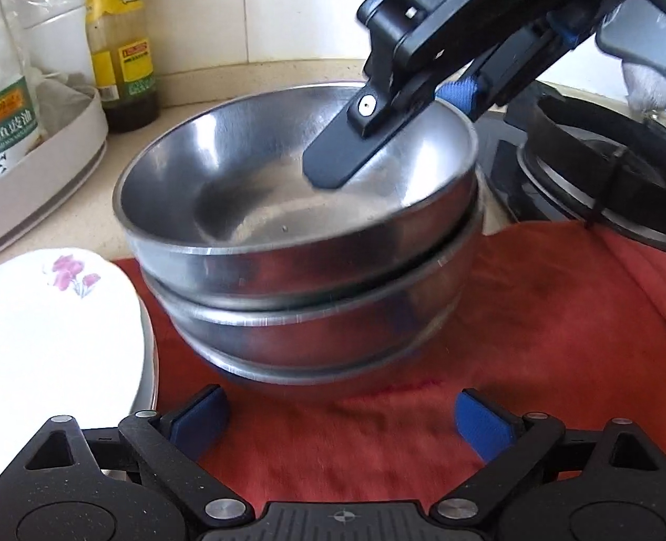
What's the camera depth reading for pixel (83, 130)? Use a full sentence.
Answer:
The distance between the lens and pixel (83, 130) is 11.0 inches.
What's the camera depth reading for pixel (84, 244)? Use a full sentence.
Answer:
The distance between the lens and pixel (84, 244) is 8.4 inches.
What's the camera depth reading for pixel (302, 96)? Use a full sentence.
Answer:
The distance between the lens and pixel (302, 96) is 6.3 inches.
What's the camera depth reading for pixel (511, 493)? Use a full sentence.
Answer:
The distance between the lens and pixel (511, 493) is 2.3 inches.
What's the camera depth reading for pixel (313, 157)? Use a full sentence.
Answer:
The distance between the lens and pixel (313, 157) is 5.5 inches.
